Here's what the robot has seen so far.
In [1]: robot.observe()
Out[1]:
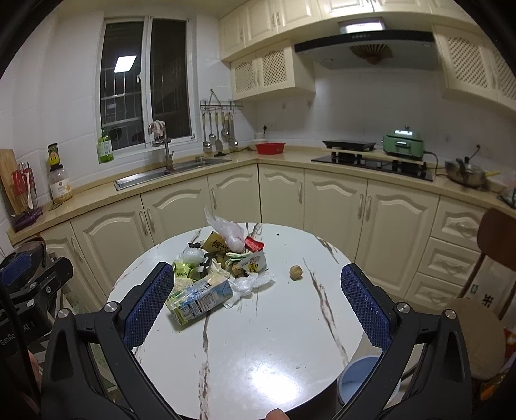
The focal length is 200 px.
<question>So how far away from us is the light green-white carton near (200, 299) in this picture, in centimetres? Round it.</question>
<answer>around 31 cm</answer>
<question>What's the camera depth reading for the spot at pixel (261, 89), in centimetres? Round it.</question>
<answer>around 151 cm</answer>
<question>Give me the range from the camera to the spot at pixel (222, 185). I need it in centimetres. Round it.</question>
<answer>around 130 cm</answer>
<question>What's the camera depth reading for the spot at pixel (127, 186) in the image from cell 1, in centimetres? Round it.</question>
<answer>around 98 cm</answer>
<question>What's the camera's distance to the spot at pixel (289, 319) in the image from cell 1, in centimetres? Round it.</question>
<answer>around 30 cm</answer>
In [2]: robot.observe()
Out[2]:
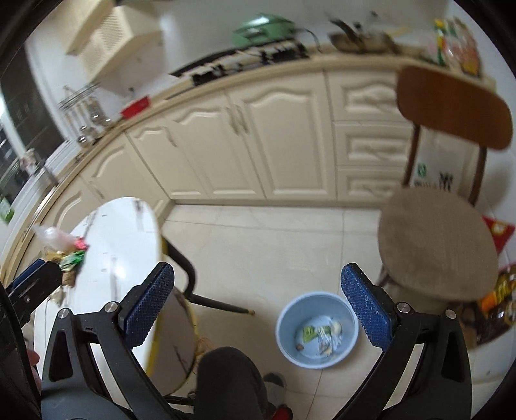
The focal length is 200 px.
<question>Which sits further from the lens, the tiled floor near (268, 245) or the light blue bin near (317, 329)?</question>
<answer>the tiled floor</answer>
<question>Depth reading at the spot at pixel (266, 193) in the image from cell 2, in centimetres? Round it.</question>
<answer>around 115 cm</answer>
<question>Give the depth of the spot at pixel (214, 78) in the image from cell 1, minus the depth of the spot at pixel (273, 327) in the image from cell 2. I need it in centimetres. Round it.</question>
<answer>83 cm</answer>
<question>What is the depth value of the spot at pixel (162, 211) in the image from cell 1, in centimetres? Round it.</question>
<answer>around 105 cm</answer>
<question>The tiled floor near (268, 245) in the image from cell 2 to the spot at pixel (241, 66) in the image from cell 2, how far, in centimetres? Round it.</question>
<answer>around 95 cm</answer>
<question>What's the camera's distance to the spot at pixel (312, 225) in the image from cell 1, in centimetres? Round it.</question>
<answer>around 128 cm</answer>
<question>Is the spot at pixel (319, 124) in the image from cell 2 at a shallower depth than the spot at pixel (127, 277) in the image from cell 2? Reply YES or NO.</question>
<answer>NO</answer>
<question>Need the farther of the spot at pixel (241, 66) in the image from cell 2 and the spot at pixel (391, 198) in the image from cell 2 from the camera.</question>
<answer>the spot at pixel (241, 66) in the image from cell 2</answer>
